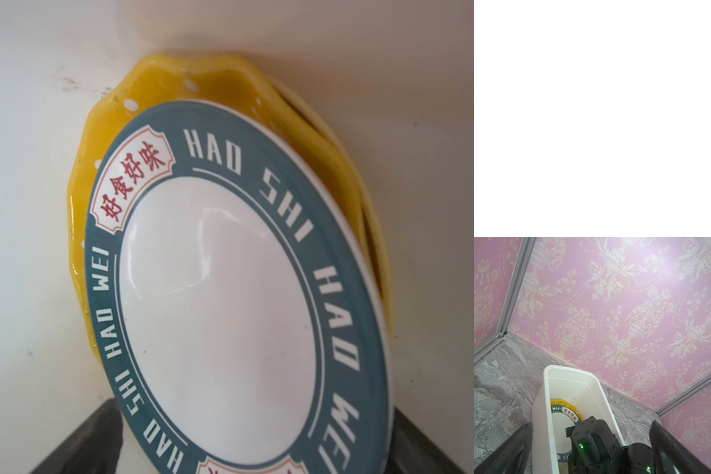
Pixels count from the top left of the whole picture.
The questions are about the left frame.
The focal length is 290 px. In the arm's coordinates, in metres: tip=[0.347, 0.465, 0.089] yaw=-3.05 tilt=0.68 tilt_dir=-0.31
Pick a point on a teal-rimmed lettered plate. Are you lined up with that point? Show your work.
Teal-rimmed lettered plate: pixel (231, 289)
Going straight down, the gripper lands at: (259, 396)
Gap right in the picture ~ -0.022 m
Gap up in the picture ~ 0.029 m
Picture right, in the arm's axes = (cos(yaw), sin(yaw)) = (cos(-3.05), sin(-3.05)) = (-0.996, -0.091)
Picture up, in the arm's axes = (-sin(yaw), cos(yaw)) = (0.091, -0.996)
Move = gap right * picture right + gap up * picture up = -0.022 * (-0.996, -0.091) + 0.029 * (0.091, -0.996) = (0.025, -0.027) m
New position = tip + move = (0.347, 0.465) + (0.025, -0.027) = (0.372, 0.438) m
Length of the move = sqrt(0.025**2 + (-0.027)**2) = 0.037 m
Lined up (within 0.02 m)? 0.037 >= 0.02, so no
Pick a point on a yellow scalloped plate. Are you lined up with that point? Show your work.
Yellow scalloped plate: pixel (97, 133)
Going straight down, the gripper lands at: (259, 396)
Gap right in the picture ~ -0.113 m
Gap up in the picture ~ 0.094 m
Picture right, in the arm's axes = (cos(yaw), sin(yaw)) = (cos(-3.05), sin(-3.05)) = (-0.996, -0.091)
Picture up, in the arm's axes = (-sin(yaw), cos(yaw)) = (0.091, -0.996)
Move = gap right * picture right + gap up * picture up = -0.113 * (-0.996, -0.091) + 0.094 * (0.091, -0.996) = (0.121, -0.083) m
New position = tip + move = (0.347, 0.465) + (0.121, -0.083) = (0.468, 0.382) m
Length of the move = sqrt(0.121**2 + (-0.083)**2) = 0.147 m
Lined up (within 0.02 m)? 0.147 >= 0.02, so no
